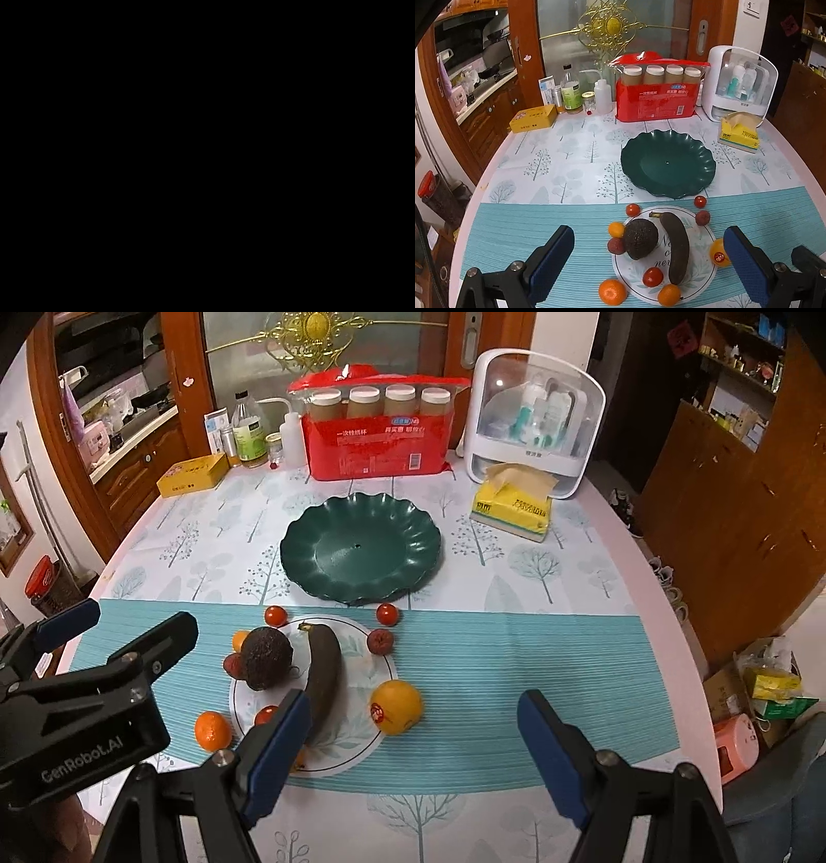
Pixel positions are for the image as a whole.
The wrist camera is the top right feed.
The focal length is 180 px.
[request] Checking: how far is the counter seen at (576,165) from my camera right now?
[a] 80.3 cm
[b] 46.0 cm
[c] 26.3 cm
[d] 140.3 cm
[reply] [b] 46.0 cm
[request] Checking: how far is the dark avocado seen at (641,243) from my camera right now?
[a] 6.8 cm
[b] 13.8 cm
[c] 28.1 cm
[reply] [c] 28.1 cm
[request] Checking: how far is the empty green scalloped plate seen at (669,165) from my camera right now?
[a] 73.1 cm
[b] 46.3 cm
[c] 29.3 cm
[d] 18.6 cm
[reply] [b] 46.3 cm
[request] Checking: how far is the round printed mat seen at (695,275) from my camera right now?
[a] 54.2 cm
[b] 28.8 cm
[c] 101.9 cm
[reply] [b] 28.8 cm
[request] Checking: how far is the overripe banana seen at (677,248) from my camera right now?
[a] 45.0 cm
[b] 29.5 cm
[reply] [b] 29.5 cm
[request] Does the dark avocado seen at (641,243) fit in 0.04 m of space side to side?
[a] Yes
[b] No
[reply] [b] No
